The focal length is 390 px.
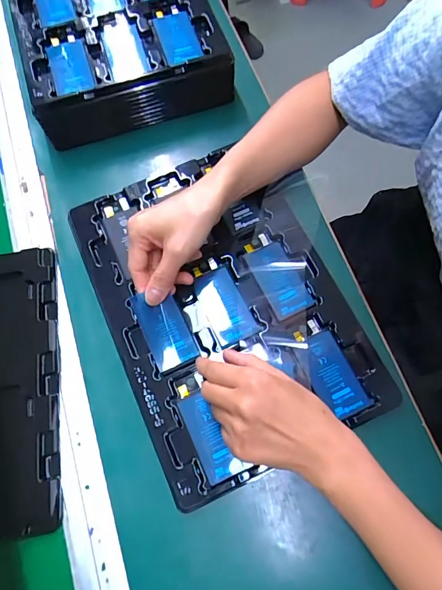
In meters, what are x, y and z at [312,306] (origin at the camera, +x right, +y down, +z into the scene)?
(0.093, 0.012, 0.394)

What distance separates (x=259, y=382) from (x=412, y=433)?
0.539ft

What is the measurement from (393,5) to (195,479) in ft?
5.76

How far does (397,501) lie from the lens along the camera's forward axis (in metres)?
0.31

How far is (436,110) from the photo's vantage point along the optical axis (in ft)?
1.18

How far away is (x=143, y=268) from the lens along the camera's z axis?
37.1 cm

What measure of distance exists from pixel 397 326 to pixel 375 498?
0.787 ft

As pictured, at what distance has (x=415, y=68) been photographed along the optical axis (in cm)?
33.4

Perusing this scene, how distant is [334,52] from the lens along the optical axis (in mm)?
1514

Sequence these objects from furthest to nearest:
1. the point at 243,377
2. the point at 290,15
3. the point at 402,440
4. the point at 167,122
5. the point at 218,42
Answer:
the point at 290,15, the point at 167,122, the point at 218,42, the point at 402,440, the point at 243,377

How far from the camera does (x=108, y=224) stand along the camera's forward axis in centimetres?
43.8

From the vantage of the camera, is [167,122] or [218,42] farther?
[167,122]

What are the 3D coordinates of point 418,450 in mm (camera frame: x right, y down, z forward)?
(179, 141, 351)

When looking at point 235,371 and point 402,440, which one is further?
point 402,440

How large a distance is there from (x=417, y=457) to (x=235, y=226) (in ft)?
0.94

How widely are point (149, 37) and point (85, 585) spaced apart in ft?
1.84

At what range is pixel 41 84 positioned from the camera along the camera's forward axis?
1.382ft

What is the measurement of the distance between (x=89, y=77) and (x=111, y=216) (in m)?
0.17

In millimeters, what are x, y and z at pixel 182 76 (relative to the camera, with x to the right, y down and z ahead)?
(-43, -245, 434)

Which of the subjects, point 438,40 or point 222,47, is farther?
point 222,47

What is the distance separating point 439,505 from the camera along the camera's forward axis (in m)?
0.33

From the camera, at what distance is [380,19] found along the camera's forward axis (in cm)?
142.1

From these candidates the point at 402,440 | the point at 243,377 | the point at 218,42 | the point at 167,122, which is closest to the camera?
the point at 243,377
